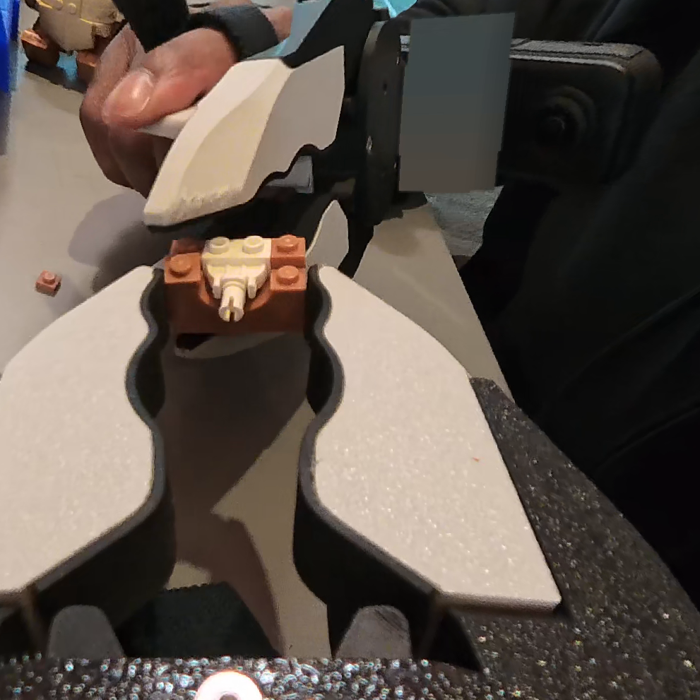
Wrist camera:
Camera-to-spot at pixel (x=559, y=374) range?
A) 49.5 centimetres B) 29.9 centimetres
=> B)
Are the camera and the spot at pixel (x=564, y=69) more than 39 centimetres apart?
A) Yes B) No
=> B)
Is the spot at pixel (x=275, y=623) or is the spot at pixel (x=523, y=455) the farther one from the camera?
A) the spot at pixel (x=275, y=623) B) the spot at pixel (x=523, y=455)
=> A)
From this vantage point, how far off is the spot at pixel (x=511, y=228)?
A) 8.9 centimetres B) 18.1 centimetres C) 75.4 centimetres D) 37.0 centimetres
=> D)
